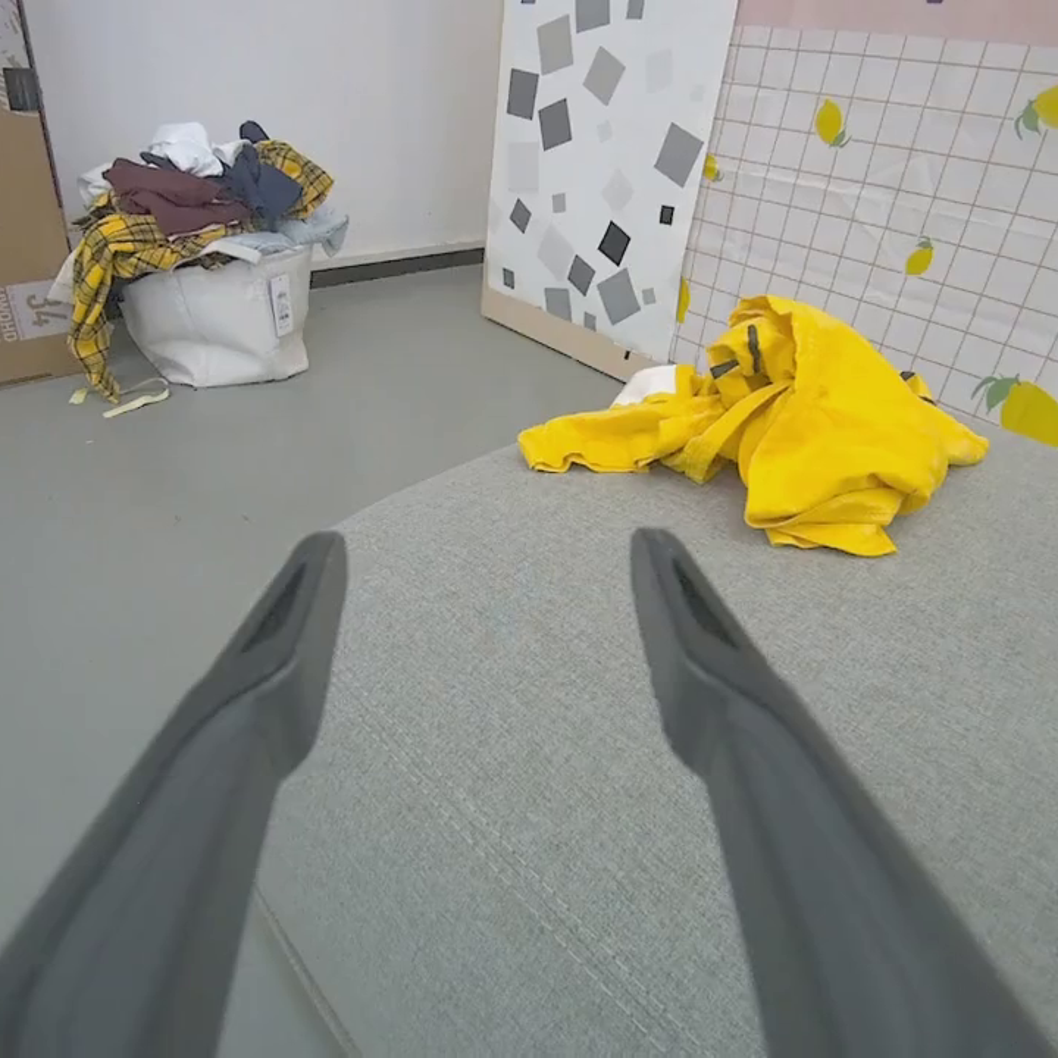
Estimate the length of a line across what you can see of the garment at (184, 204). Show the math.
True span ~ 22.5 cm
Endpoints: (107, 180), (237, 222)
Span in the image = sqrt((237 - 107)**2 + (222 - 180)**2) = 137 px
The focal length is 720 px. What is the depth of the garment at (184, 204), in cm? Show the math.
Distance = focal length * true span / span in the image = 720 * 22.5 / 137 = 118.2 cm
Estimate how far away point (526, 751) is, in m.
0.27
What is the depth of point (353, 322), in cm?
168.4
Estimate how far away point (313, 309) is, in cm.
176.6
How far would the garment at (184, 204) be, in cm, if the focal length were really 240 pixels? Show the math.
Distance = focal length * true span / span in the image = 240 * 22.5 / 137 = 39.4 cm
